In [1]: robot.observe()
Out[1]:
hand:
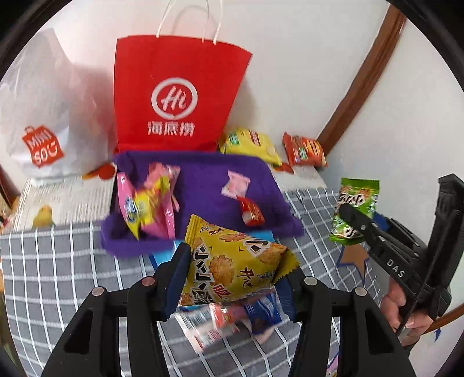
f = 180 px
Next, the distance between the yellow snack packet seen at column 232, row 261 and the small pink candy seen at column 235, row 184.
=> Approx. 290 millimetres.
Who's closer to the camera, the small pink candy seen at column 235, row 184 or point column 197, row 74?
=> Point column 197, row 74.
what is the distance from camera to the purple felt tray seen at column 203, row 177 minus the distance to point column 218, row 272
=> Approx. 285 millimetres.
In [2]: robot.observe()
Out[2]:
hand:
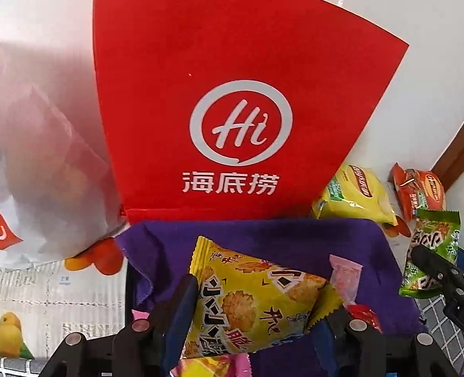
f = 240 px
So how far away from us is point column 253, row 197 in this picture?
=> Approx. 252 millimetres.
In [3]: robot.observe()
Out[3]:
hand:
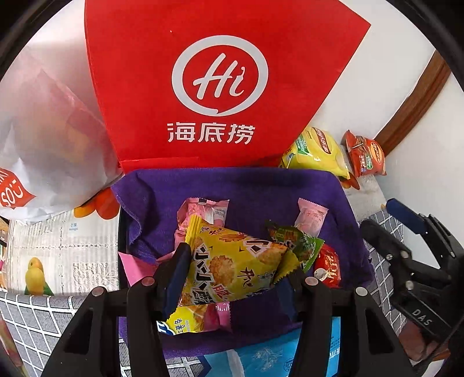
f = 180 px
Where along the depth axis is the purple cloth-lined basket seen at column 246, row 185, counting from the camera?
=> Approx. 248 millimetres.
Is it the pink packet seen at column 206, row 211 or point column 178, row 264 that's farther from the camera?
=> The pink packet seen at column 206, row 211.
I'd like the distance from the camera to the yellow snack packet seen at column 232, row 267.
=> Approx. 92 millimetres.
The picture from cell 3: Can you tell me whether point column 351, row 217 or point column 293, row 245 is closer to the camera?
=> Point column 293, row 245.
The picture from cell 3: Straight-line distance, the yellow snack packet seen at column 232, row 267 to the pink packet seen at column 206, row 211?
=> Approx. 98 millimetres.
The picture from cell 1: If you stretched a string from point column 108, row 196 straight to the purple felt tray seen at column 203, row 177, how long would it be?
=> Approx. 203 millimetres.
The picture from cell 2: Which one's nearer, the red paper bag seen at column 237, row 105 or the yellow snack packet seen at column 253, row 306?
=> The yellow snack packet.
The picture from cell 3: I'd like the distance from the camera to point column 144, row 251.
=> Approx. 182 millimetres.
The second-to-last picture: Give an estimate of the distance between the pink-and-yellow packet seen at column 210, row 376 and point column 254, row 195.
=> Approx. 178 millimetres.
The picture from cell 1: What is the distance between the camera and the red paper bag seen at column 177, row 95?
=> Approx. 267 millimetres.
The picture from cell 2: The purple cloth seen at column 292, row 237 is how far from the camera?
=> Approx. 286 millimetres.
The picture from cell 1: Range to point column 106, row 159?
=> Approx. 320 millimetres.
